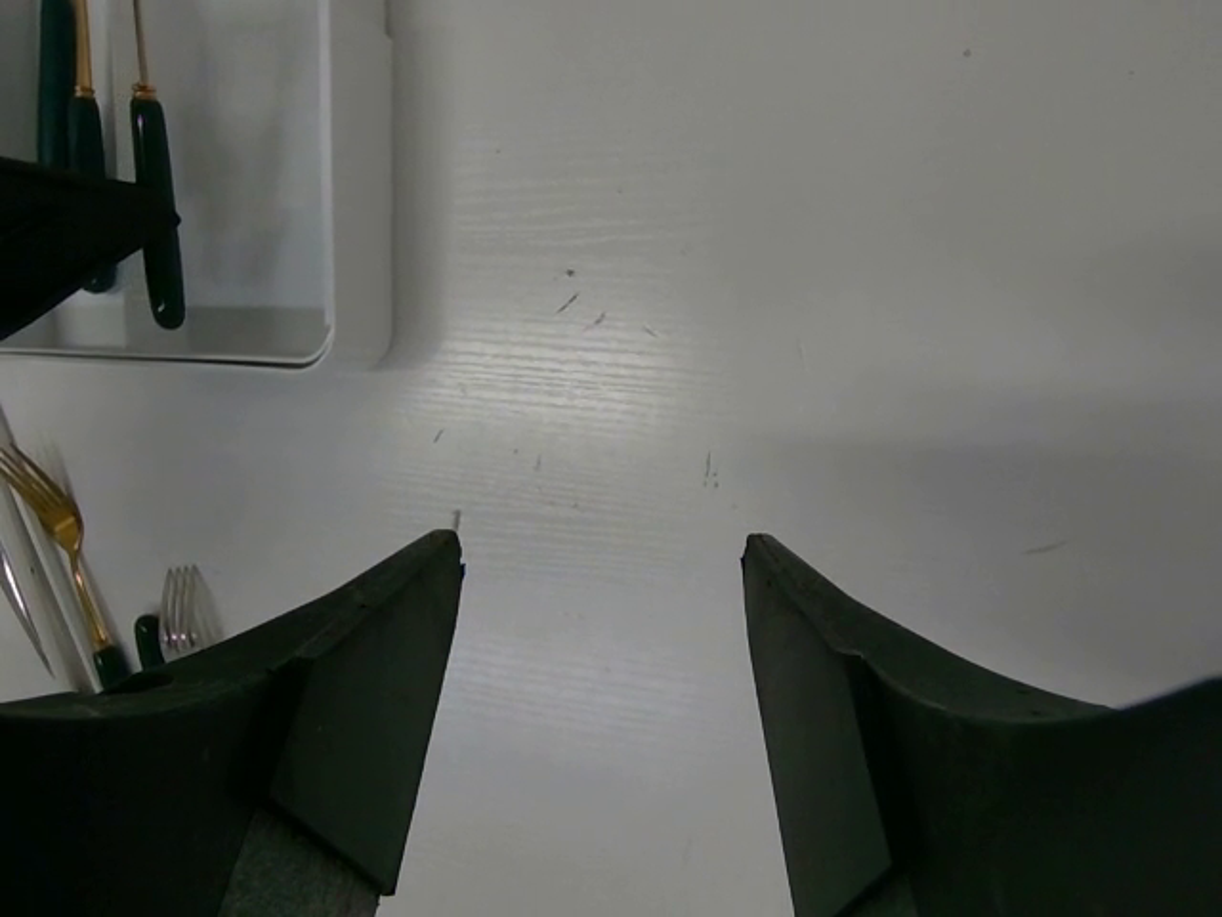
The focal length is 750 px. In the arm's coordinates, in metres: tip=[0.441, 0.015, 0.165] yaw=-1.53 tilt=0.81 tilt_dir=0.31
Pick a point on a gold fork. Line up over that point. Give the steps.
Gold fork: at (52, 505)
Spot straight below the gripper: (715, 467)
Offset right in the picture ≈ -0.340 m
Offset up in the picture ≈ -0.032 m
Picture right, in the arm's axes = (cos(yaw), sin(yaw)) = (cos(-1.53), sin(-1.53)) = (0.041, -0.999)
Picture up, in the arm's axes = (-sin(yaw), cos(yaw)) = (0.999, 0.041)
Move = offset right × picture right + offset up × picture up = -0.340 × (0.041, -0.999) + (-0.032) × (0.999, 0.041) = (-0.046, 0.338) m
New position = tip + move = (0.441, 0.015) + (-0.046, 0.338) = (0.395, 0.353) m
Length of the move = √((-0.046)² + 0.338²) = 0.341 m
Already lined up (within 0.02 m)? 0.341 ≥ 0.02, so no
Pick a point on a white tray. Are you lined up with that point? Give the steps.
White tray: at (273, 86)
Spot straight below the gripper: (715, 467)
Offset right in the picture ≈ -0.188 m
Offset up in the picture ≈ 0.157 m
Picture right, in the arm's axes = (cos(yaw), sin(yaw)) = (cos(-1.53), sin(-1.53)) = (0.041, -0.999)
Picture up, in the arm's axes = (-sin(yaw), cos(yaw)) = (0.999, 0.041)
Move = offset right × picture right + offset up × picture up = -0.188 × (0.041, -0.999) + 0.157 × (0.999, 0.041) = (0.149, 0.194) m
New position = tip + move = (0.441, 0.015) + (0.149, 0.194) = (0.590, 0.209) m
Length of the move = √(0.149² + 0.194²) = 0.245 m
Lined up (within 0.02 m)? 0.245 ≥ 0.02, so no
